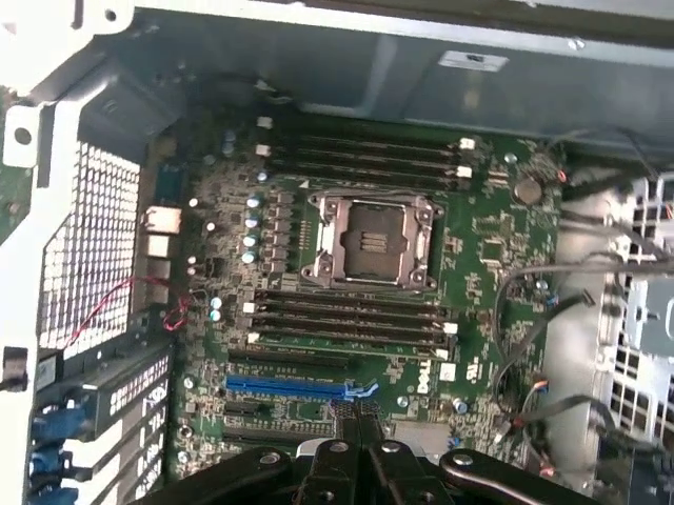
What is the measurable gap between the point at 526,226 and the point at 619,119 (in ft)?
0.306

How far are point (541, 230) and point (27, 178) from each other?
14.90 inches

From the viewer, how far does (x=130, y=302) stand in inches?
10.97

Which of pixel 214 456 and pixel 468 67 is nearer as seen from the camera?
pixel 468 67

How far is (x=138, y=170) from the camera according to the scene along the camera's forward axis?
0.273m

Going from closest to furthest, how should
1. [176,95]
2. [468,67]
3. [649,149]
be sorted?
[468,67], [176,95], [649,149]

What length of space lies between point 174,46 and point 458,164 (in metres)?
0.202

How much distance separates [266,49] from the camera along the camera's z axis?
0.723 ft

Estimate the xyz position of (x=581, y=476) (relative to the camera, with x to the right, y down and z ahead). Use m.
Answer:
(0.202, 0.180, 0.337)

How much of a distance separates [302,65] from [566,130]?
0.195 meters

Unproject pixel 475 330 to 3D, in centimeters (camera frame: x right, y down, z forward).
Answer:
(10.8, 5.7, 32.1)

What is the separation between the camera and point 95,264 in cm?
23.1

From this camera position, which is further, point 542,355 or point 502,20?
point 542,355

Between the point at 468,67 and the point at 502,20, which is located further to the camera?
the point at 468,67

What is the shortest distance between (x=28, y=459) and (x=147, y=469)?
139mm

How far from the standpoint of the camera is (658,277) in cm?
24.9

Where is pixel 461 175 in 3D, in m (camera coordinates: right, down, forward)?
(0.091, -0.060, 0.300)

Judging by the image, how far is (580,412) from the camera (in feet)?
1.109

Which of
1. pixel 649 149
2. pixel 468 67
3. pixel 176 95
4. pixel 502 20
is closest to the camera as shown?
pixel 502 20

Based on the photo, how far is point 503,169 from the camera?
318 millimetres

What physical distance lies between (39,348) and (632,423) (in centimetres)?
38.4

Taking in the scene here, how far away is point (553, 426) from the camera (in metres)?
0.338

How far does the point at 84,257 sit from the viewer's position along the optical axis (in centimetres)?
22.0
